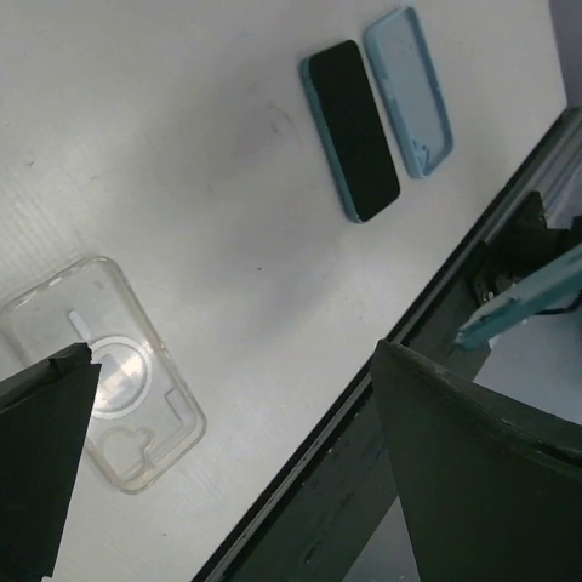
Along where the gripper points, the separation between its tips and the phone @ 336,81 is 31 centimeters.
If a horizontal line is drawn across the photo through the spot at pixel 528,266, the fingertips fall below it.
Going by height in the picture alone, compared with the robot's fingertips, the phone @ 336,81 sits higher.
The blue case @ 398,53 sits 41 centimeters from the gripper's fingertips.
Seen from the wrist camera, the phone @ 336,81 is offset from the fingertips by 8 centimeters right.
